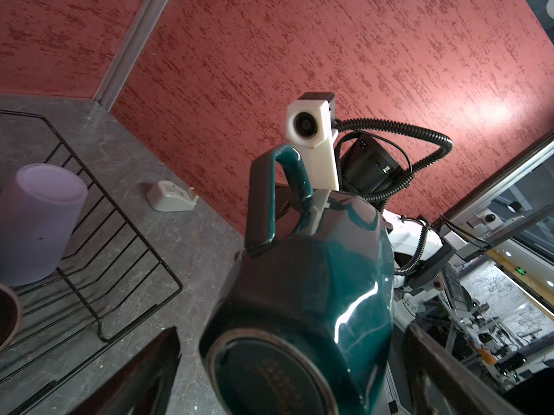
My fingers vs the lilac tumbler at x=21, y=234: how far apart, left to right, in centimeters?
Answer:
Left: 29.5 centimeters.
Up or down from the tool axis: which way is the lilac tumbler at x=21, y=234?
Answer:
Down.
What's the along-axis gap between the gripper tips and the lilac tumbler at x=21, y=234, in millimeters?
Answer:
About 153 millimeters.
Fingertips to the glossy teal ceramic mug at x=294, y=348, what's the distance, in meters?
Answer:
About 0.028 meters.
